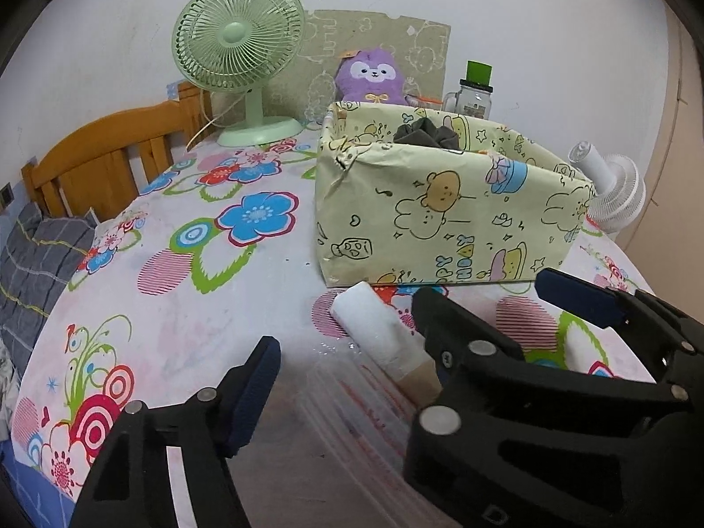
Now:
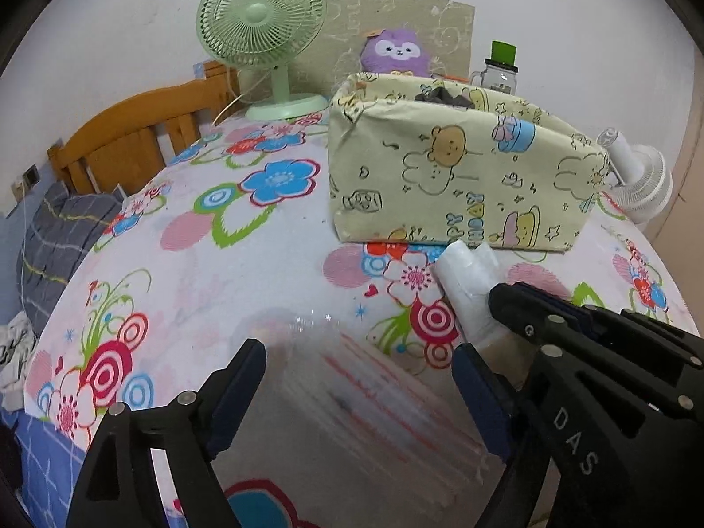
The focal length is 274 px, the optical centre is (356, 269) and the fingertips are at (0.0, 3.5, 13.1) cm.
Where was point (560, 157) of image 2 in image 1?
[549, 194]
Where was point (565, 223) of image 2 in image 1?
[550, 254]
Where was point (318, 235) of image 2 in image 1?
[303, 279]
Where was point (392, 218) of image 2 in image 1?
[382, 264]
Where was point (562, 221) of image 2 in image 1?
[547, 253]
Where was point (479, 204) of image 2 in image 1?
[468, 245]
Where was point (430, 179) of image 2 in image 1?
[422, 224]
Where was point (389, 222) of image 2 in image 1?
[379, 267]
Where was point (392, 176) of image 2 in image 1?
[383, 223]
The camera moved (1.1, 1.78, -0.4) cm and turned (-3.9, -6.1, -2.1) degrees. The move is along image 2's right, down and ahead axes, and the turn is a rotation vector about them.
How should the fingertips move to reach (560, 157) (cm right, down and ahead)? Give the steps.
In image 1: (549, 194)
Lens distortion: too large to triangulate
Depth ≈ 12.3 cm
Right of the camera ≈ 12.5 cm
Down from the camera ≈ -6.9 cm
From the fingertips = (right, down, depth) - fingertips = (12.5, -6.9, 12.3) - (0.0, 3.5, 13.1) = (12.5, -10.4, -0.8) cm
Would closing now pinch that exact spot? no
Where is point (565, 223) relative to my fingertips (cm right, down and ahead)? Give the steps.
In image 1: (550, 254)
Lens distortion: too large to triangulate
Depth ≈ 15.9 cm
Right of the camera ≈ 15.6 cm
Down from the camera ≈ -3.5 cm
From the fingertips = (right, down, depth) - fingertips = (15.6, -3.5, 15.9) - (0.0, 3.5, 13.1) = (15.6, -7.0, 2.8) cm
Would closing now pinch that exact spot? no
